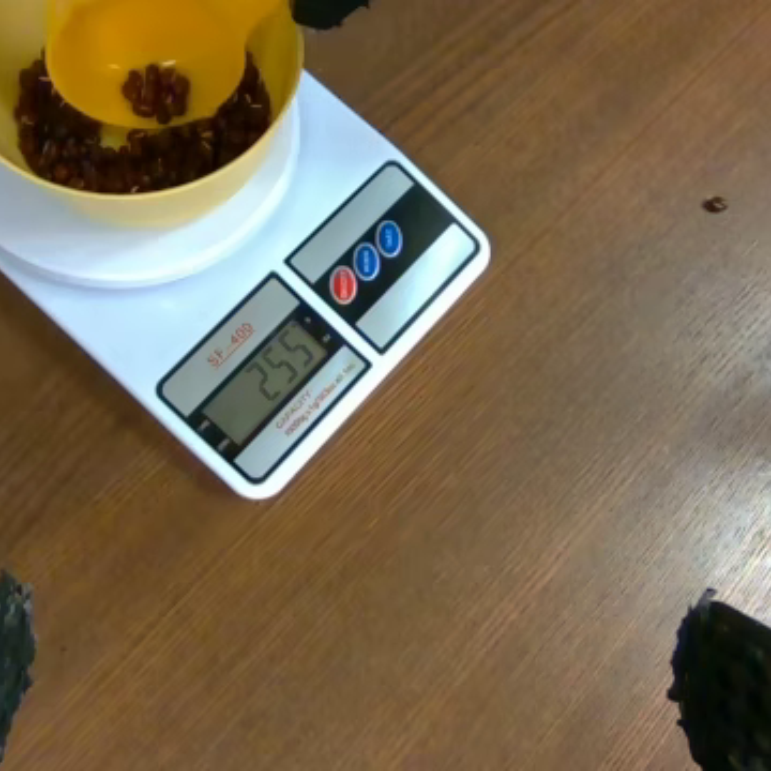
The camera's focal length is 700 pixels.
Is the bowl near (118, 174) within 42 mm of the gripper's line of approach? no
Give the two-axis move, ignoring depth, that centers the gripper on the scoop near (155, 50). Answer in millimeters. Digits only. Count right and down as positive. [-75, -71]
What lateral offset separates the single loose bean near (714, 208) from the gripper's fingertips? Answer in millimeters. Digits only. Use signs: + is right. +171
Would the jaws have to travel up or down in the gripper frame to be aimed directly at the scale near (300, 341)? down
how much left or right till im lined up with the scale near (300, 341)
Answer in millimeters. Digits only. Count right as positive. -25
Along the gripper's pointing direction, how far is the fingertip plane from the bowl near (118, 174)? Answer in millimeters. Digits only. 195
